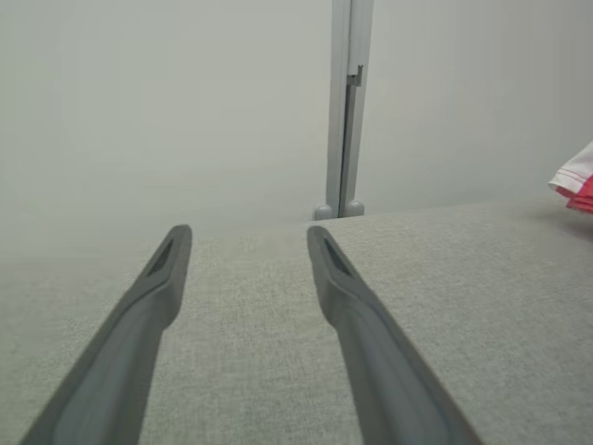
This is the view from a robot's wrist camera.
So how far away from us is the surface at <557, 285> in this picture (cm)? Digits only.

23.2

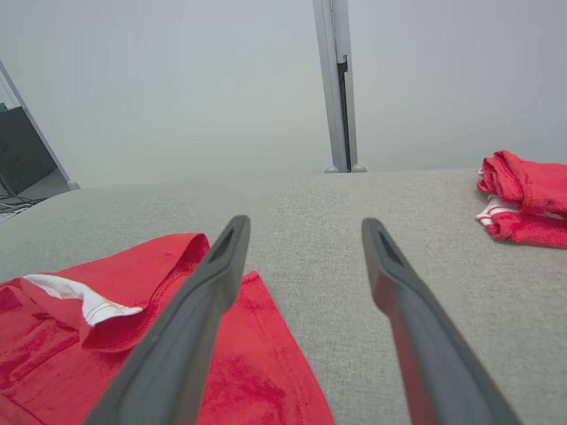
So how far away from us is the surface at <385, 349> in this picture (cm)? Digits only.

19.3

